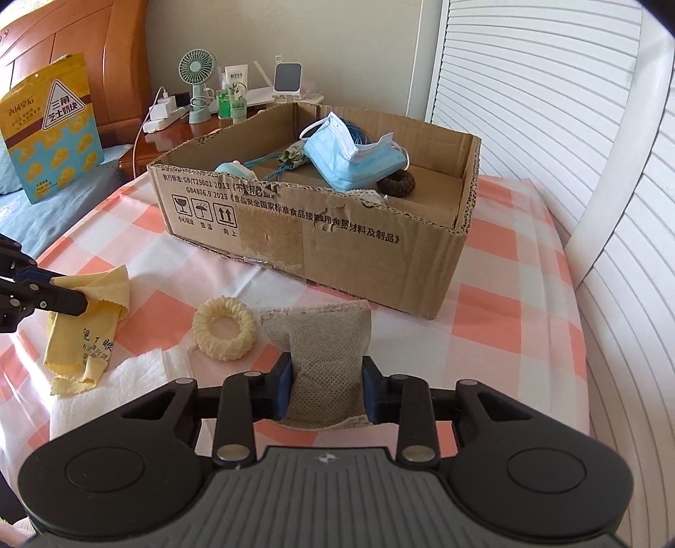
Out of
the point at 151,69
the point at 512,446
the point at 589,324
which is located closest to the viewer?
the point at 512,446

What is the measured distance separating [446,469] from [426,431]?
12mm

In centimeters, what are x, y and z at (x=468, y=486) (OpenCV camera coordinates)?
(2.5, 3.6, 4.5)

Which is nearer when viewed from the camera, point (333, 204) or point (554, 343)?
point (333, 204)

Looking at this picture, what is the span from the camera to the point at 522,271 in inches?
10.06

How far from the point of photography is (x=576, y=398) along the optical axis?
0.17 m

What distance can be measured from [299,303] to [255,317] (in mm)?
34

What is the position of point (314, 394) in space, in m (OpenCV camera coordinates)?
(-0.006, 0.043, 0.124)

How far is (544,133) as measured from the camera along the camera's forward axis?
1.175 feet

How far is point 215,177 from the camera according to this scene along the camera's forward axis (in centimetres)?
19.7

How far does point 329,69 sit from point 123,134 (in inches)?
25.30

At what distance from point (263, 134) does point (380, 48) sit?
70.7 centimetres

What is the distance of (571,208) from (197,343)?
1.525ft

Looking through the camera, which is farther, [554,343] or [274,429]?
[554,343]

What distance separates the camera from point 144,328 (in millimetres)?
204

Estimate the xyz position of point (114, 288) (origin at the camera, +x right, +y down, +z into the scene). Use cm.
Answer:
(-15.6, -0.1, 19.0)

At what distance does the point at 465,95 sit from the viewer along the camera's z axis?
1.975 feet

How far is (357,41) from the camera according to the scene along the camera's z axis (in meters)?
0.72

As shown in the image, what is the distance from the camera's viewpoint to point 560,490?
37 millimetres

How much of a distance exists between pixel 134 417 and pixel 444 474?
0.243 ft

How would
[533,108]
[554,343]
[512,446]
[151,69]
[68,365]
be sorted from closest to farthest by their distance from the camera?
1. [512,446]
2. [68,365]
3. [554,343]
4. [533,108]
5. [151,69]

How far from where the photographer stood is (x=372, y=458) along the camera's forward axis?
55 mm

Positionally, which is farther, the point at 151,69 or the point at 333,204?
the point at 151,69
